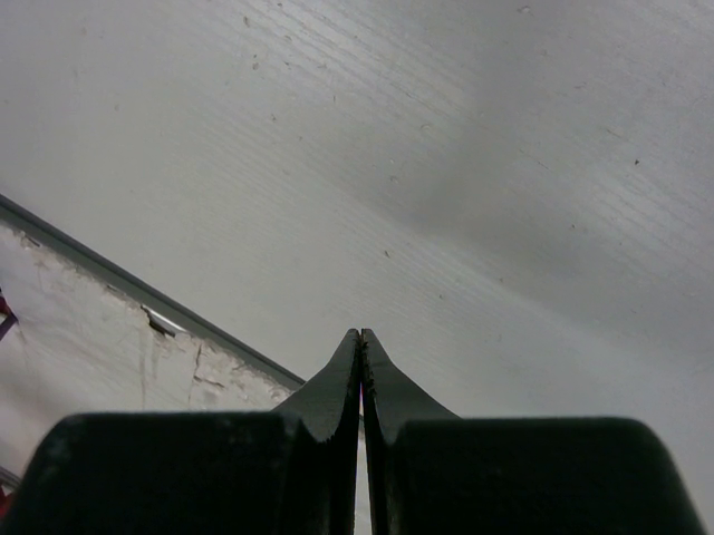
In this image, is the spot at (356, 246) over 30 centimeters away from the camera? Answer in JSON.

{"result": false}

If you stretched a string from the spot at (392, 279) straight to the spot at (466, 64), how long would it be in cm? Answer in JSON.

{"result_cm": 9.7}

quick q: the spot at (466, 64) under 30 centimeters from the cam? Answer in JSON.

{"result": true}

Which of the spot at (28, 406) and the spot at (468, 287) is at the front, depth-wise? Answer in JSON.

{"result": "spot at (468, 287)"}

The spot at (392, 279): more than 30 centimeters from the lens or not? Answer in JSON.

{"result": false}

